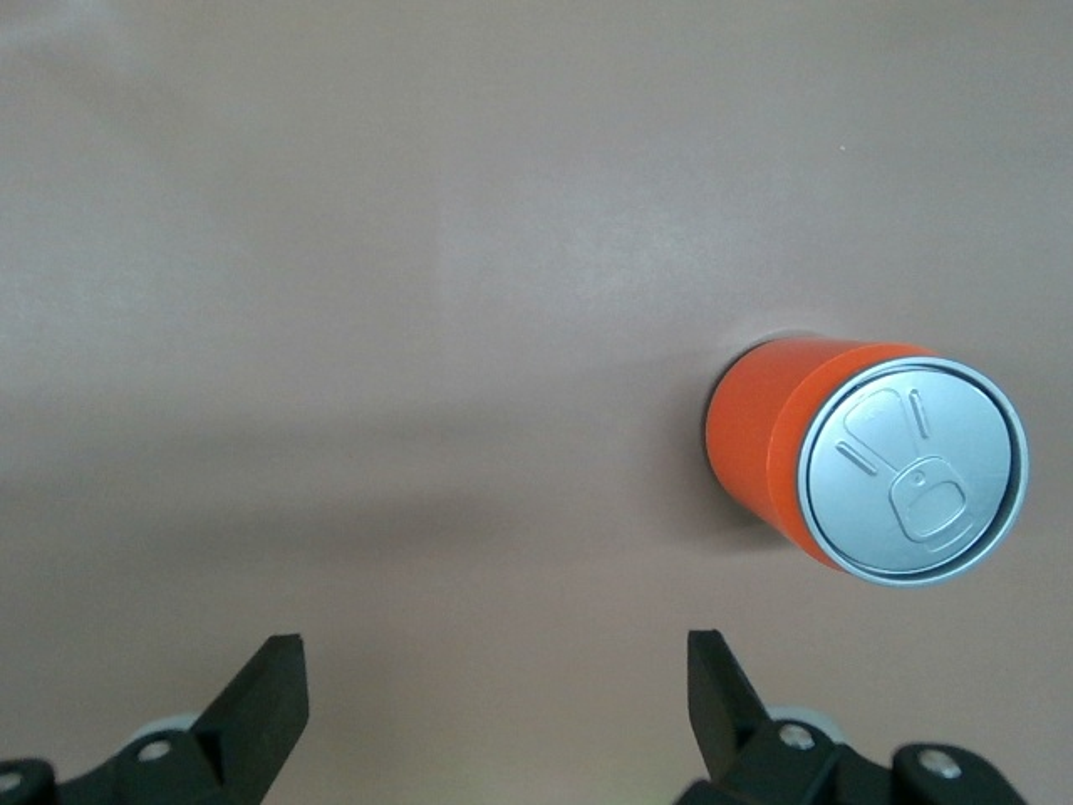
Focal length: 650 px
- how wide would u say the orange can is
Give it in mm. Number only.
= 169
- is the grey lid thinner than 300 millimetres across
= yes
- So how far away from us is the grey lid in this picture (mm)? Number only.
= 458
